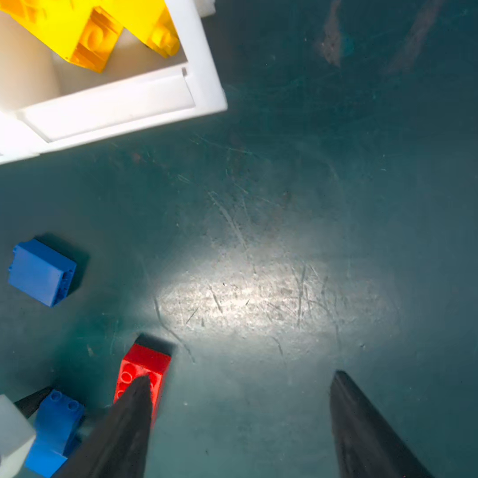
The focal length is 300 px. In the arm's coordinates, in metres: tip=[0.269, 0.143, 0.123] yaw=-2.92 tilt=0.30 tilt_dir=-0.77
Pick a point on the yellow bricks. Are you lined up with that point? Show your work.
Yellow bricks: pixel (82, 15)
Going straight down, the gripper lands at: (256, 264)
Gap right in the picture ≈ -0.086 m
Gap up in the picture ≈ 0.132 m
Picture right, in the arm's axes = (cos(yaw), sin(yaw)) = (cos(-2.92), sin(-2.92)) = (-0.976, -0.220)
Picture up, in the arm's axes = (-sin(yaw), cos(yaw)) = (0.220, -0.976)
Move = gap right × picture right + gap up × picture up = -0.086 × (-0.976, -0.220) + 0.132 × (0.220, -0.976) = (0.113, -0.110) m
Goal = tip + move = (0.269, 0.143) + (0.113, -0.110) = (0.382, 0.033) m
Length of the move = √(0.113² + (-0.110)²) = 0.158 m
Lined up (within 0.02 m)? 0.158 ≥ 0.02, so no
